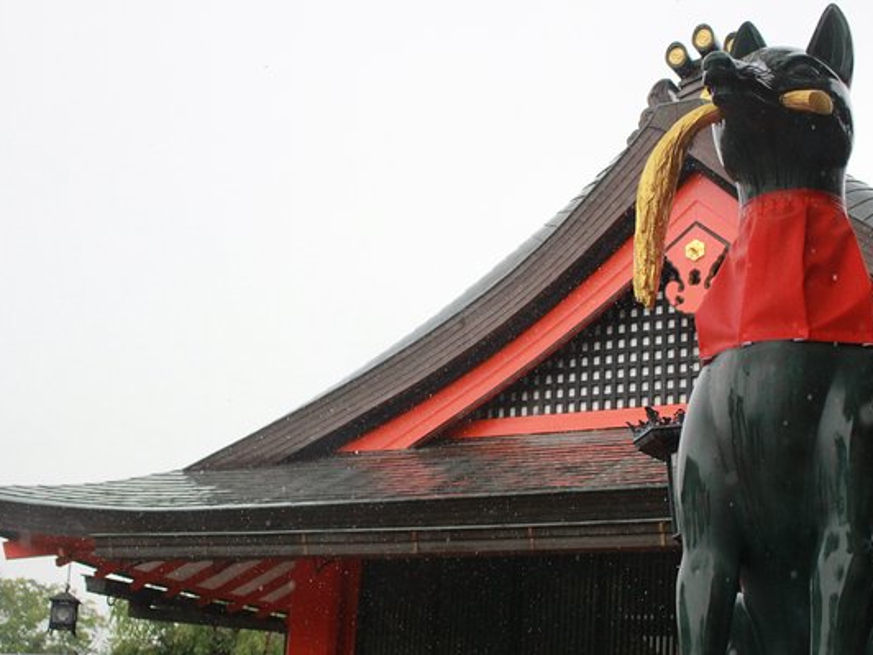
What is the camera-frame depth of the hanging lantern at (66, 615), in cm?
969.5
